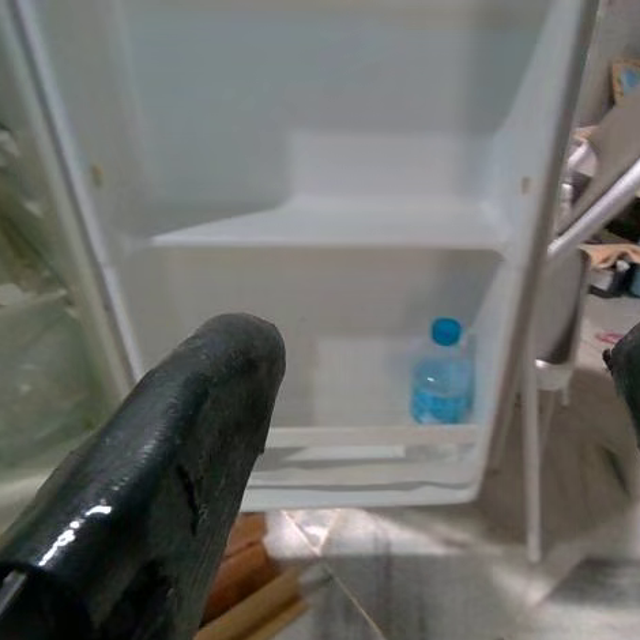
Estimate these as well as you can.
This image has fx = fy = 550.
(1) If one sentence says the blue cap seen at x=447, y=327 is not left of centre and another says the blue cap seen at x=447, y=327 is not right of centre, which sentence is wrong, the second or the first?
1: the first
2: the second
Solution: 2
(2) Where would the blue cap seen at x=447, y=327 land, top or bottom, once the image is given a quarter-turn clockwise?
1: bottom
2: top
Solution: 1
